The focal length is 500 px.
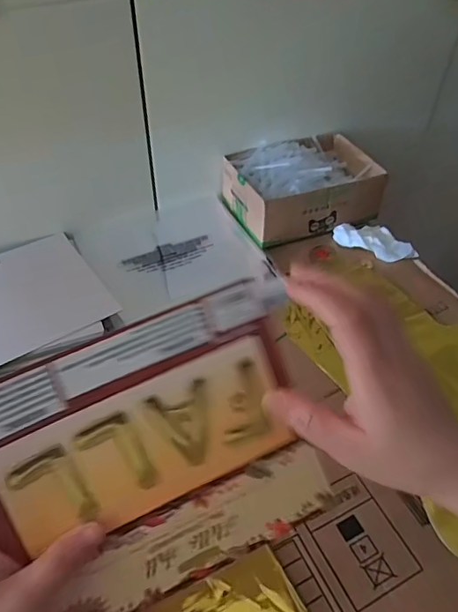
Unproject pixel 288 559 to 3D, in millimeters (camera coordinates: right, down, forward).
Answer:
(47, 201, 392)

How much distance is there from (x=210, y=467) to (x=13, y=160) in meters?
0.558

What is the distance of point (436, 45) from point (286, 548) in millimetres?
693

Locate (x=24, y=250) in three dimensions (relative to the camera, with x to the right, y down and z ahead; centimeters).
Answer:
(-24.6, -6.7, 60.0)

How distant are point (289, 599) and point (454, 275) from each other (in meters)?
1.182

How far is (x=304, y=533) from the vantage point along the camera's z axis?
40.5 cm

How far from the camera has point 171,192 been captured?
2.271 feet

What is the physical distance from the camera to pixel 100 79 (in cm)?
68.7

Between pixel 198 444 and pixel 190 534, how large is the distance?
0.186 feet

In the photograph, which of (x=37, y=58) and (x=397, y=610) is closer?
(x=397, y=610)

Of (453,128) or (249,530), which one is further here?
(453,128)

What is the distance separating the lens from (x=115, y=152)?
725mm

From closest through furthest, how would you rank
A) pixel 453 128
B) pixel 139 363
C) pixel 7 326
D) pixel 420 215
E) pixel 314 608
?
pixel 139 363 → pixel 314 608 → pixel 7 326 → pixel 453 128 → pixel 420 215

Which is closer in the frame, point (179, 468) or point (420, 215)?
point (179, 468)

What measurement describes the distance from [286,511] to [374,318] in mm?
148

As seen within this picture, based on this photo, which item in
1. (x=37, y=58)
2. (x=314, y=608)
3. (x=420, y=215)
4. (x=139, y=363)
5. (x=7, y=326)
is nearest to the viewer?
(x=139, y=363)

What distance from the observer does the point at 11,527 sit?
271 millimetres

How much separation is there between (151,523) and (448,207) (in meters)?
1.228

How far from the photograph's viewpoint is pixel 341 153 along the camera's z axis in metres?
0.703

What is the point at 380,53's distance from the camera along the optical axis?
0.732 metres

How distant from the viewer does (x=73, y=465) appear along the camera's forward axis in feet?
0.928

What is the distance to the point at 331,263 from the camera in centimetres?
61.9

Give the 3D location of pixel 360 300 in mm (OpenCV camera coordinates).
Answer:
(69, -3, 259)
